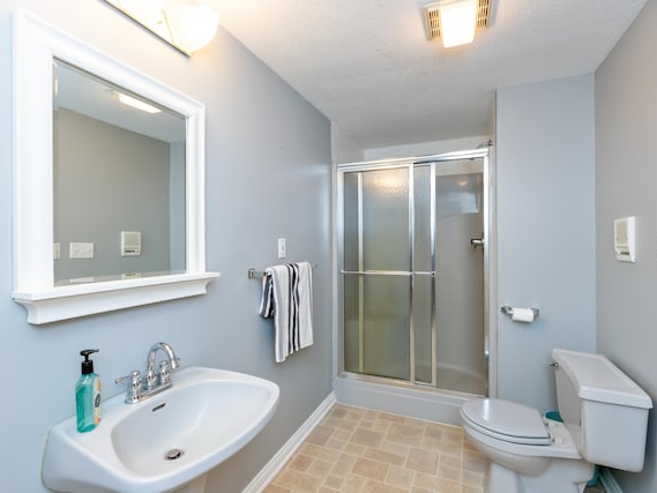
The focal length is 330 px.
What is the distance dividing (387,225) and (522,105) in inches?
47.4

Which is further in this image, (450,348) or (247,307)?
(450,348)

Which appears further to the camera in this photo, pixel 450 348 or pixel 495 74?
pixel 450 348

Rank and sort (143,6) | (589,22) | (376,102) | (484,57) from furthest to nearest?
(376,102)
(484,57)
(589,22)
(143,6)

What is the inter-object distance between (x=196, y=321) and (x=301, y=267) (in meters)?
0.71

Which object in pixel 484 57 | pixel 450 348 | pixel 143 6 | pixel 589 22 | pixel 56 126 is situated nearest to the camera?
pixel 56 126

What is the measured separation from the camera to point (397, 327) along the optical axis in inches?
107

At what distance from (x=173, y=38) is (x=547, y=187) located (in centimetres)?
208

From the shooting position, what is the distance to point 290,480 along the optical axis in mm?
1791

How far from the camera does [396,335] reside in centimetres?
271

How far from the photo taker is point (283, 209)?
1966 millimetres

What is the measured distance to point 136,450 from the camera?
992 mm

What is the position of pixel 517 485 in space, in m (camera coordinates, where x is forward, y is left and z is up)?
(1.52, -0.88, -1.11)

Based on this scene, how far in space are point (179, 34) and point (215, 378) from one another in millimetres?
1284

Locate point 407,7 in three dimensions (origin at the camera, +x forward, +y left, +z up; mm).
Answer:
(1352, -326, 991)

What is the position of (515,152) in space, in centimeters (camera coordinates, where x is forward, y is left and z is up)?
(203, -117, 58)

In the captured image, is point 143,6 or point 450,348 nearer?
point 143,6

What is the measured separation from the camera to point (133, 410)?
3.27ft

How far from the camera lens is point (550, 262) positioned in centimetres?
195

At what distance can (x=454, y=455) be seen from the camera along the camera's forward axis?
2003mm

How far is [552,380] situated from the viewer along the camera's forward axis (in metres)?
1.96

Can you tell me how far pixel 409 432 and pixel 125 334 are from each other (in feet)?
6.46

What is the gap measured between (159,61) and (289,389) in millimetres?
1822
